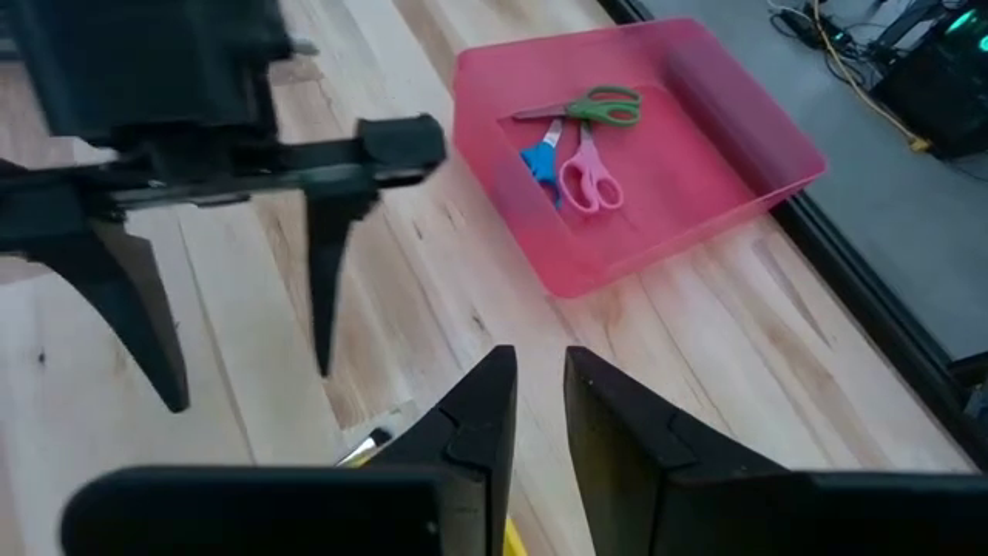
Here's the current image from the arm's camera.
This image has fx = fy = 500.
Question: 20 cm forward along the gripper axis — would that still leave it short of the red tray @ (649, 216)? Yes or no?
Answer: Yes.

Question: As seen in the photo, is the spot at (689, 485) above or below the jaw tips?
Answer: Below.

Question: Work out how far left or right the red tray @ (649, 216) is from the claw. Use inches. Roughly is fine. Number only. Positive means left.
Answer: -5

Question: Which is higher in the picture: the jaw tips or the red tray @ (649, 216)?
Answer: The red tray @ (649, 216).

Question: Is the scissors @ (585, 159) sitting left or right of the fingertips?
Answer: right

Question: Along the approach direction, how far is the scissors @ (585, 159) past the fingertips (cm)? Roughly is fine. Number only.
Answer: 32

